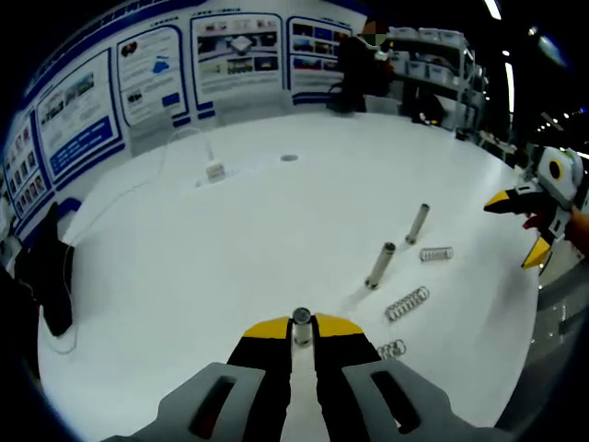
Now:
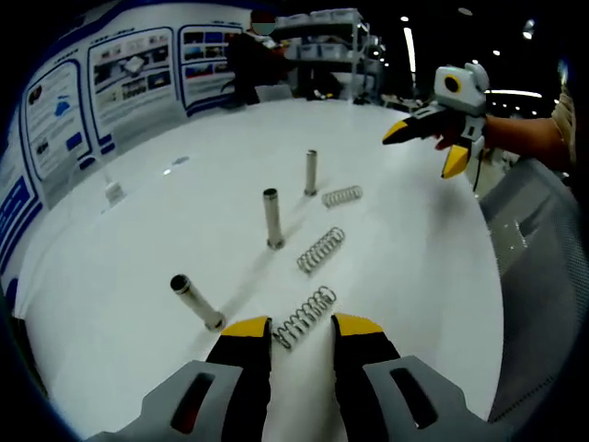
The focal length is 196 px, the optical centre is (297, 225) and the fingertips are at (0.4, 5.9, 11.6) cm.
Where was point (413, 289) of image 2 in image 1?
[459, 360]
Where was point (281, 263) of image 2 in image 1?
[371, 305]
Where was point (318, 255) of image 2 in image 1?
[404, 308]
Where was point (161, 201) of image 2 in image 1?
[266, 197]
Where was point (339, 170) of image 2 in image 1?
[437, 222]
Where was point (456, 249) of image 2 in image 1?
[505, 332]
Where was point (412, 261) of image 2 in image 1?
[469, 335]
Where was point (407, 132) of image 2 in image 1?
[506, 204]
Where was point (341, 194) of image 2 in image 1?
[436, 252]
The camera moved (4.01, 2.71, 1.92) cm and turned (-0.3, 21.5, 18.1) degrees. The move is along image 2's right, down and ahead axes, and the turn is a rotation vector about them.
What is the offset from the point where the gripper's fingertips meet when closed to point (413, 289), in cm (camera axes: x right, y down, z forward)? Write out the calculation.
In image 1: (459, 360)
Lens distortion: too large to triangulate
Depth ≈ 14.3 cm
Right of the camera ≈ 10.1 cm
Down from the camera ≈ 5.6 cm
From the fingertips = (right, down, depth) − fingertips = (10.1, 5.6, 14.3) − (0.4, 5.9, 11.6) = (9.7, -0.3, 2.7) cm
Is that point where the fingertips would close? no
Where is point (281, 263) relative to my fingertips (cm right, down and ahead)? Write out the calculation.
In image 1: (371, 305)
Lens distortion: too large to triangulate
Depth ≈ 16.9 cm
Right of the camera = (x − centre x) × depth ÷ focal length = (281 − 297) × 16.9 ÷ 196 = -1.4 cm
Down from the camera = (y − centre y) × depth ÷ focal length = (263 − 225) × 16.9 ÷ 196 = 3.3 cm
From the fingertips = (right, down, depth) − fingertips = (-1.4, 3.3, 16.9) − (0.4, 5.9, 11.6) = (-1.8, -2.6, 5.3) cm
Is that point where the fingertips would close? no
